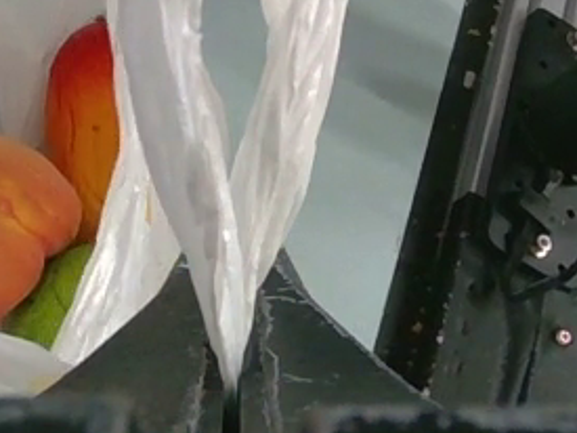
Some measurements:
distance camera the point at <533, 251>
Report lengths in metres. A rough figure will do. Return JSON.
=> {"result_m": 0.55}
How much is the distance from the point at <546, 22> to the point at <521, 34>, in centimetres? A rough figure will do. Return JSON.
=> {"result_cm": 2}
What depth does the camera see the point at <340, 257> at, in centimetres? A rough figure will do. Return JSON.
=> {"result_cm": 51}
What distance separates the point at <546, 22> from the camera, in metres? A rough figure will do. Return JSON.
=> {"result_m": 0.63}
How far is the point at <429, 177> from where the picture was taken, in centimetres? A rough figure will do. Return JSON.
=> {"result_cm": 56}
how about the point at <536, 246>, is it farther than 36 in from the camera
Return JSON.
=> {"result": false}
